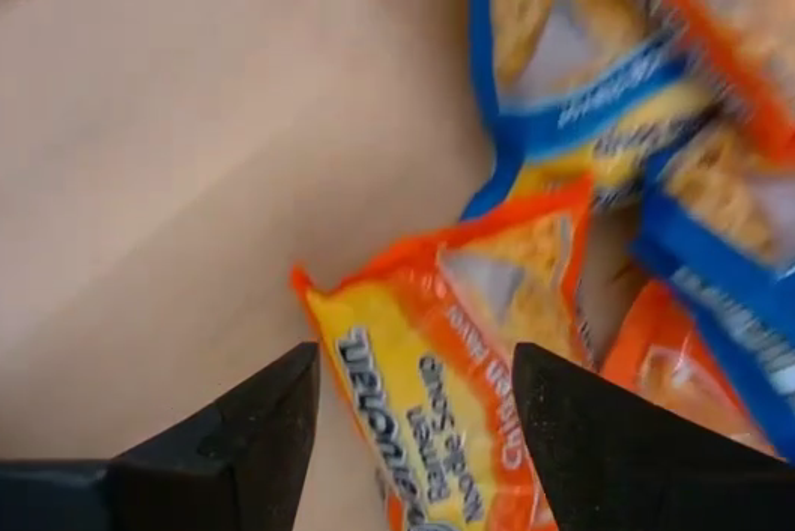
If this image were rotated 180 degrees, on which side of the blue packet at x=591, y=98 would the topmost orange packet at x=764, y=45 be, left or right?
left
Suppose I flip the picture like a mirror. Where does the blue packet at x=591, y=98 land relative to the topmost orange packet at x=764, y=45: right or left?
right
